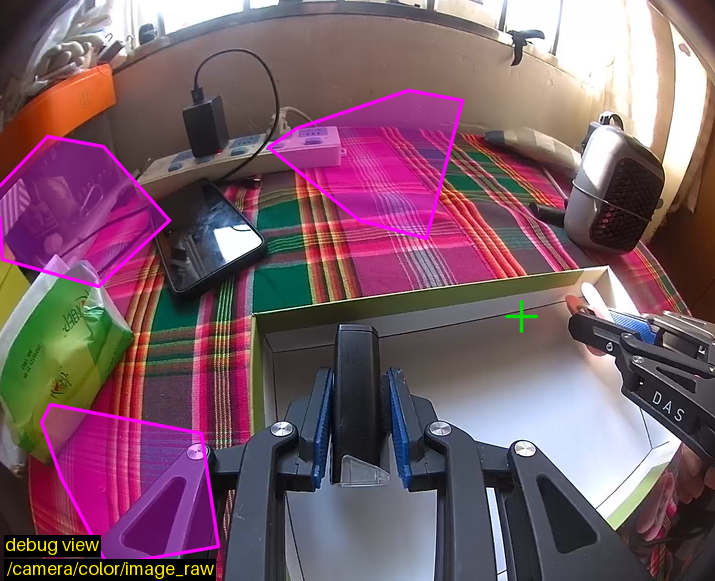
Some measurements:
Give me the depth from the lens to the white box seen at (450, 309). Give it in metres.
Maybe 0.143 m.

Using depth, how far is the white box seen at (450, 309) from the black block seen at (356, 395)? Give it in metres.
My estimate is 0.072 m.

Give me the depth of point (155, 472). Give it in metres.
0.093 m or so.

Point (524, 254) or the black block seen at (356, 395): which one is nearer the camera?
The black block seen at (356, 395), I think.

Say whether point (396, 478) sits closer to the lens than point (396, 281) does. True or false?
True.

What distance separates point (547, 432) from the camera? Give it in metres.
I'd say 0.112 m.

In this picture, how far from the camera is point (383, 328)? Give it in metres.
Depth: 0.143 m.

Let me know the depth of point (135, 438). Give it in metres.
It's 0.103 m away.

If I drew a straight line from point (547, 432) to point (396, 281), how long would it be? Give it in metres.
About 0.131 m, straight-line.

